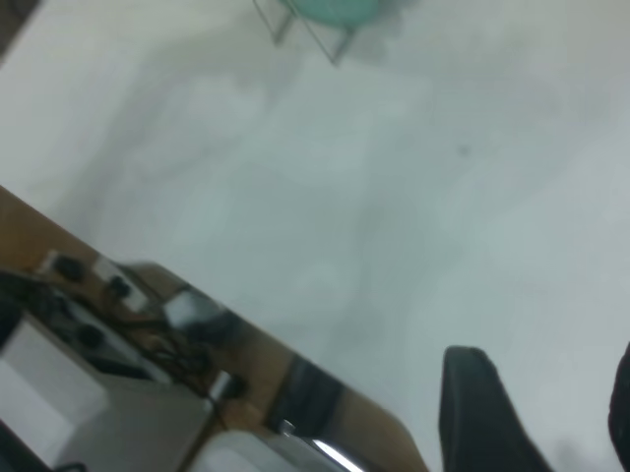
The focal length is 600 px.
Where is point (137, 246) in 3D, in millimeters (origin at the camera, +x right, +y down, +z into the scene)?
(-199, 6, 695)

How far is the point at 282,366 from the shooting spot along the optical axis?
167.5 cm

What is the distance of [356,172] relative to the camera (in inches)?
23.84

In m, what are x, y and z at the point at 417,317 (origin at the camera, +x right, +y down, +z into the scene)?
(0.096, 0.068, 0.533)

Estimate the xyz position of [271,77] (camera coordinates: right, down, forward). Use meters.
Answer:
(-0.044, -0.190, 0.694)

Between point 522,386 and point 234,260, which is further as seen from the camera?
point 234,260

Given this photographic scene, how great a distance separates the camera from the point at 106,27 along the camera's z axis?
0.85 metres

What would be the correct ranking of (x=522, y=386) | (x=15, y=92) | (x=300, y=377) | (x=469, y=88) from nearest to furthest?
(x=522, y=386) → (x=469, y=88) → (x=15, y=92) → (x=300, y=377)

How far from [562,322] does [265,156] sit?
346 mm

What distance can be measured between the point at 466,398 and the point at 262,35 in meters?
0.68

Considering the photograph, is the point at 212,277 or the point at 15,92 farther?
the point at 15,92

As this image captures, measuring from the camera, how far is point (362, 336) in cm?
54.9

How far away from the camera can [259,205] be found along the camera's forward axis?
0.64m

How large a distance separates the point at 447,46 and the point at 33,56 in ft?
2.05

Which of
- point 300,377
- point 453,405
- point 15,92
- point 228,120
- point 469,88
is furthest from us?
point 300,377

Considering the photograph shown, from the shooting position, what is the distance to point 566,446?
45.6 centimetres

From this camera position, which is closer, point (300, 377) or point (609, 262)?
point (609, 262)

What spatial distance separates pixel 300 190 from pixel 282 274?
93mm

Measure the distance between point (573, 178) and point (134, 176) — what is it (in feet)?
1.61

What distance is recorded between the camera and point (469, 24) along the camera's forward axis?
0.61 meters

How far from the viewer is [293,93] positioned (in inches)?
26.47

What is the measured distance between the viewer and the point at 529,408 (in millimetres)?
474

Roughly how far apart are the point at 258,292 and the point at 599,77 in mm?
374
